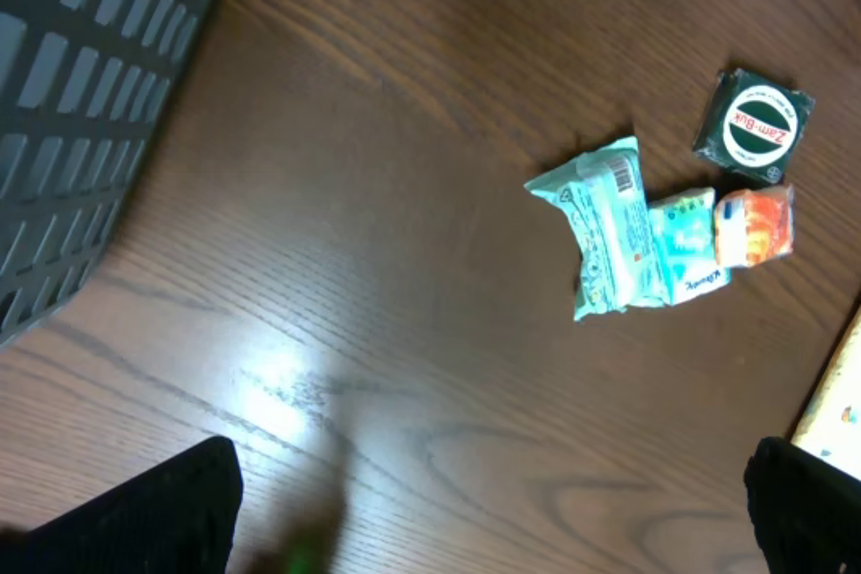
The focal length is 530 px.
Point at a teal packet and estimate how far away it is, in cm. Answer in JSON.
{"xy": [594, 186], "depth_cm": 34.8}
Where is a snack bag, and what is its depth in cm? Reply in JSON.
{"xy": [753, 212], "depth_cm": 35.3}
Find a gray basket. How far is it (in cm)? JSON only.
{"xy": [76, 54], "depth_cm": 20.0}
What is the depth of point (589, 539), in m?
0.443
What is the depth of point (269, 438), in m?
0.379
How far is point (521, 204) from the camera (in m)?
0.376
